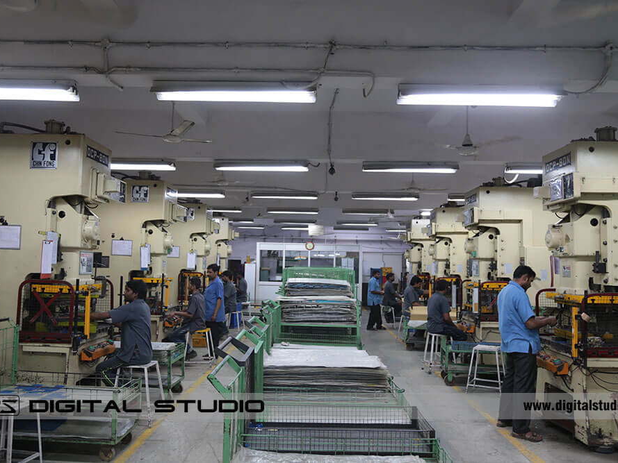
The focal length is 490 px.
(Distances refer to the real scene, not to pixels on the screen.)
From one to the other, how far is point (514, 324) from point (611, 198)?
1613 millimetres

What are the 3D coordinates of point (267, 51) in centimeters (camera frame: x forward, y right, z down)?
(484, -42, -180)

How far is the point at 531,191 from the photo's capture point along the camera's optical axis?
26.0 feet

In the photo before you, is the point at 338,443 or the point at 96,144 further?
the point at 96,144

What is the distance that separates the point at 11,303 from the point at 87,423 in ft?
5.11

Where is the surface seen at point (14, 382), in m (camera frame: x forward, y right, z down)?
(4.71, -2.87, 1.48)

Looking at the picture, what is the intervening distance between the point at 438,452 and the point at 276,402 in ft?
3.20

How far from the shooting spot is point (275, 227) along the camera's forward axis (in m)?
23.3

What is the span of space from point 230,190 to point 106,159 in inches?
213

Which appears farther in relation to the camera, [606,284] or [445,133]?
[445,133]

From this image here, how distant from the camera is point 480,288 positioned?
7.51m

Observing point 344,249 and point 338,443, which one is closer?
point 338,443

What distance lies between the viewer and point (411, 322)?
31.4 ft

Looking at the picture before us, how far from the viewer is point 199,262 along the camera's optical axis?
11.5 metres

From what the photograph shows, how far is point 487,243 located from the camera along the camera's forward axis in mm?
7852

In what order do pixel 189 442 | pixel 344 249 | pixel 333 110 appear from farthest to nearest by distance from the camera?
pixel 344 249 > pixel 333 110 > pixel 189 442

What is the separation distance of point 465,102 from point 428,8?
97 cm

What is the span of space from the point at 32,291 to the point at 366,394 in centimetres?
359

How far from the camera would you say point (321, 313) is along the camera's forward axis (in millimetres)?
5627

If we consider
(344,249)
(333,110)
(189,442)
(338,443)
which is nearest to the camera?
(338,443)

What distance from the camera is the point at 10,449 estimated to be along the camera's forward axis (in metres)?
3.72

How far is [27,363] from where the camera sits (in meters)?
4.88

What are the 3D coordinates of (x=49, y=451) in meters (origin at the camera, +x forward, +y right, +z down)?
(4.42, -2.38, 2.02)
